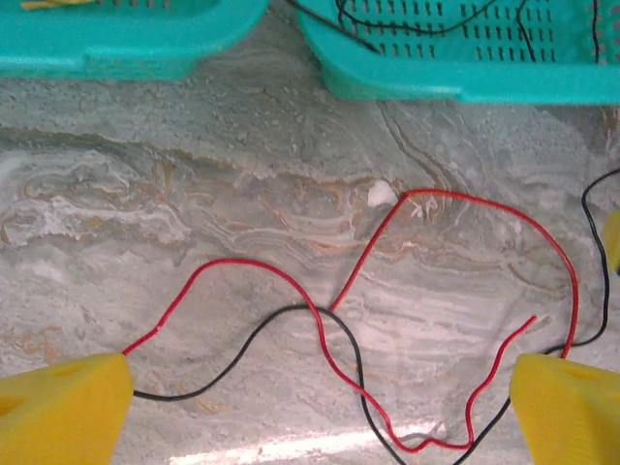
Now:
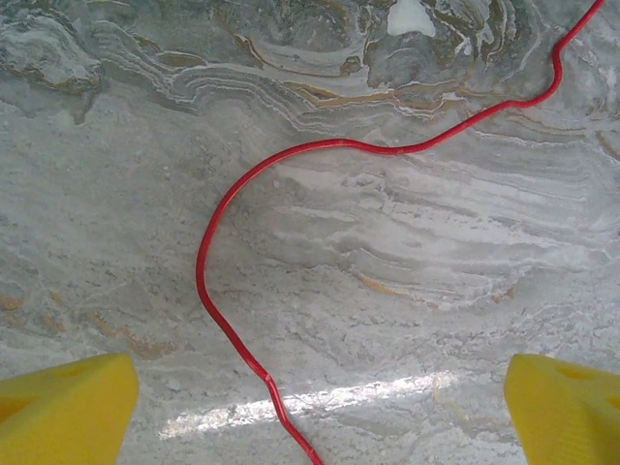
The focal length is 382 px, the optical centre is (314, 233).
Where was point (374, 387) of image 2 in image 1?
[354, 437]
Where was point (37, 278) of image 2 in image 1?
[146, 362]
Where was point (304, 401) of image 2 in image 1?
[307, 445]
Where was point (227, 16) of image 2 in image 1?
[268, 199]
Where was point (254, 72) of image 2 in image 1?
[283, 233]
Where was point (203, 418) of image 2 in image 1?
[242, 455]
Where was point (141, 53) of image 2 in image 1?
[216, 223]
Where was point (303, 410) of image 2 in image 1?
[306, 451]
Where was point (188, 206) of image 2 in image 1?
[239, 317]
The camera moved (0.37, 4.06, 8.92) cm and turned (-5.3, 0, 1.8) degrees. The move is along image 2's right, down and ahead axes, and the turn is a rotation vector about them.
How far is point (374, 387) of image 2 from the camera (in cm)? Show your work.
Match in image 1: (354, 437)
Lens distortion: small
Corrected for the turn = (354, 437) rotated by (5.3, 0, -1.8) degrees = (358, 392)
Disparity in x = 358 - 374 = -16 px
Pixels from centre = 358 - 314 = 44 px
Depth = (focal length · move right - pixels from centre · move ahead) / disparity = (382 · 0.37 - 44 · 8.92) / (-16) = (141.34 - 392.48) / (-16) = -251.14 / (-16) = 15.7 cm
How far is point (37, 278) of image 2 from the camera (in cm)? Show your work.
Match in image 1: (146, 362)
Lens distortion: small
Corrected for the turn = (146, 362) rotated by (5.3, 0, -1.8) degrees = (154, 329)
Disparity in x = 154 - 37 = 117 px
Pixels from centre = 154 - 314 = -160 px
Depth = (focal length · move right - pixels from centre · move ahead) / disparity = (382 · 0.37 - (-160) · 8.92) / 117 = (141.34 - (-1427.2)) / 117 = 1568.54 / 117 = 13.4 cm
